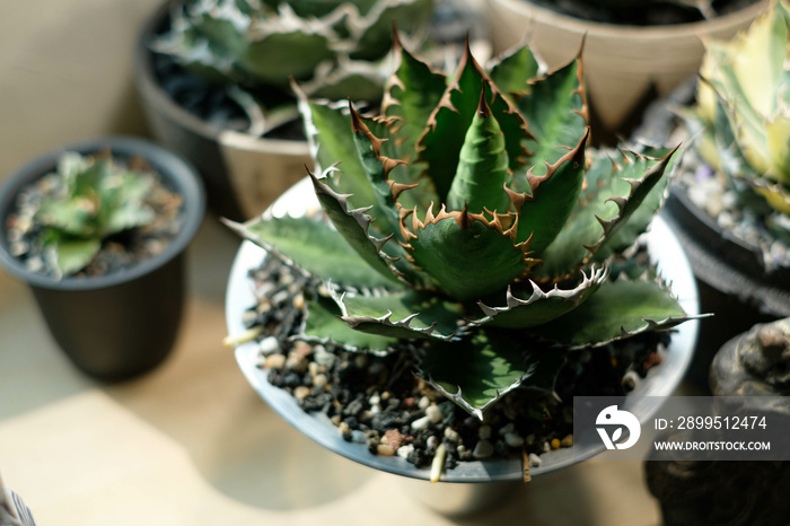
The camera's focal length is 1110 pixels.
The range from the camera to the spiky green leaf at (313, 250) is 36.6 cm.
